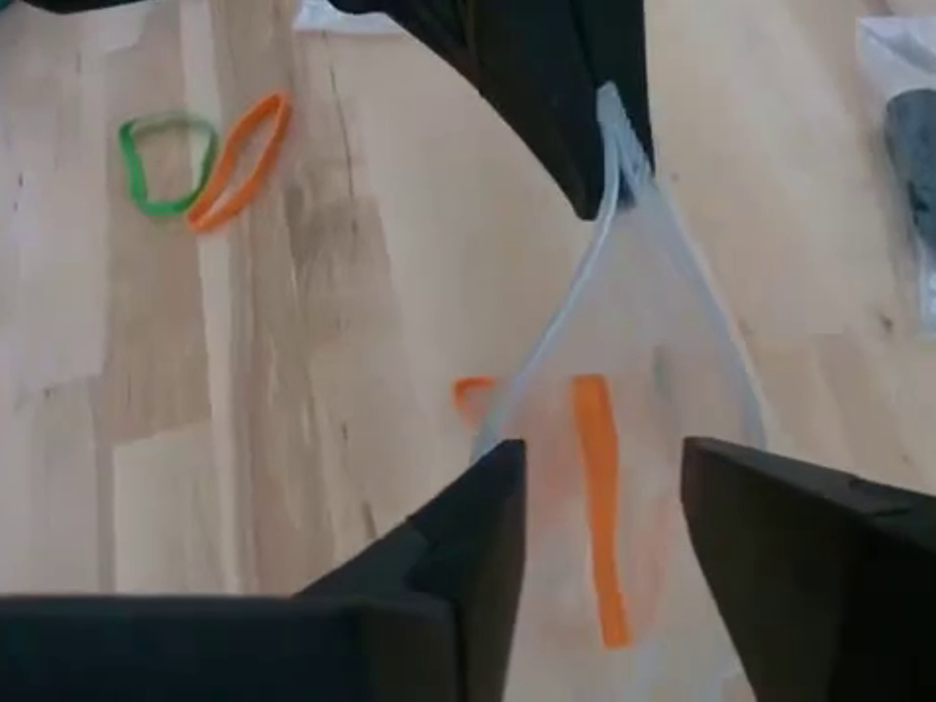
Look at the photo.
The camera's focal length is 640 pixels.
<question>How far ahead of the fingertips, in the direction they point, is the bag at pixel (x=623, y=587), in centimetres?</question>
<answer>9.1</answer>
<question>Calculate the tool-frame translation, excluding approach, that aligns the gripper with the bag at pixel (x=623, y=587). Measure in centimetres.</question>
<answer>1.8 to the right; 10.7 down</answer>
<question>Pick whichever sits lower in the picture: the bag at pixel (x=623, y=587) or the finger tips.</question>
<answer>the bag at pixel (x=623, y=587)</answer>
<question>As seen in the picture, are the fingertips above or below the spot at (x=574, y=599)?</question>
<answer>above</answer>
